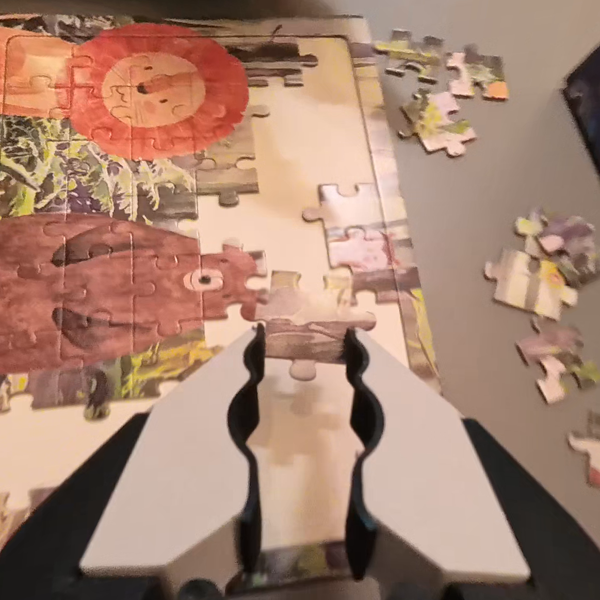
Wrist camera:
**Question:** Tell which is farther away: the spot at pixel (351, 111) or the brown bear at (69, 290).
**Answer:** the spot at pixel (351, 111)

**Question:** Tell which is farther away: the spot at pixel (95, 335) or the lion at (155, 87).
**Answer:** the lion at (155, 87)

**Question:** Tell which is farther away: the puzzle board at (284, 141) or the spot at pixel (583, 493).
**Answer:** the puzzle board at (284, 141)

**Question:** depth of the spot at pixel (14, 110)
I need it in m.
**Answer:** 0.236 meters

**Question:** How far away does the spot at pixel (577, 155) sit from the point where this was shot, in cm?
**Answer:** 25.3 centimeters

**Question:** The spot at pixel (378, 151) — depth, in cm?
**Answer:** 24.4 centimeters

